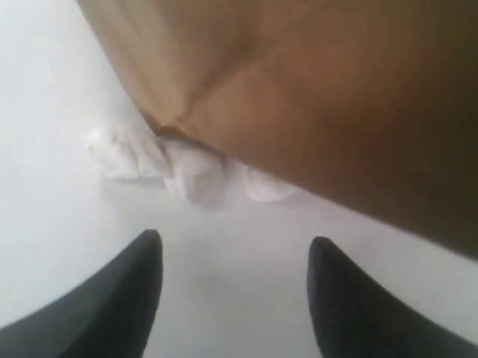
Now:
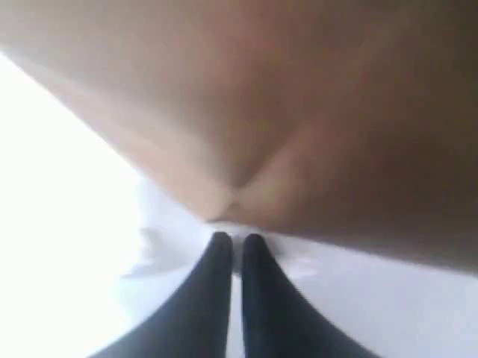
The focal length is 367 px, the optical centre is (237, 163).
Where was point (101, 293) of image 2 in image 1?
[69, 183]
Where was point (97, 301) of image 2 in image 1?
[64, 191]
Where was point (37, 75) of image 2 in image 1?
out of view
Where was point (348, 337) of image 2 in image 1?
on the gripper
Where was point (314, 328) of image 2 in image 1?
on the gripper
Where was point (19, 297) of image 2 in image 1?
out of view
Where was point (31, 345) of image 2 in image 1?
out of view
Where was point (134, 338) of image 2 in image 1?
on the gripper
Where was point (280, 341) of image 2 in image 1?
on the gripper
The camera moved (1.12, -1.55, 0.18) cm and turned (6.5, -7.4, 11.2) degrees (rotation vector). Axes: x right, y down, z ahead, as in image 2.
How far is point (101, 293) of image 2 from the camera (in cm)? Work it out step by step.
Same point in image 1: (69, 183)
Lens distortion: small
Corrected for the turn = (69, 183) rotated by (-6.5, 7.4, -11.2) degrees = (132, 250)
Parallax in y = 250 - 293 = -43 px
Pixels from centre = 250 - 163 = 87 px
Depth = (focal length * move down - pixels from centre * move ahead) / parallax = (367 * (-1.55) - 87 * 0.18) / (-43) = (-568.85 - 15.66) / (-43) = -584.51 / (-43) = 13.6 cm
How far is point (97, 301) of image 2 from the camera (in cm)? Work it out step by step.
Same point in image 1: (64, 191)
Lens distortion: small
Corrected for the turn = (64, 191) rotated by (-6.5, 7.4, -11.2) degrees = (128, 259)
Parallax in y = 259 - 301 = -42 px
Pixels from centre = 259 - 163 = 96 px
Depth = (focal length * move down - pixels from centre * move ahead) / parallax = (367 * (-1.55) - 96 * 0.18) / (-42) = (-568.85 - 17.28) / (-42) = -586.13 / (-42) = 14.0 cm
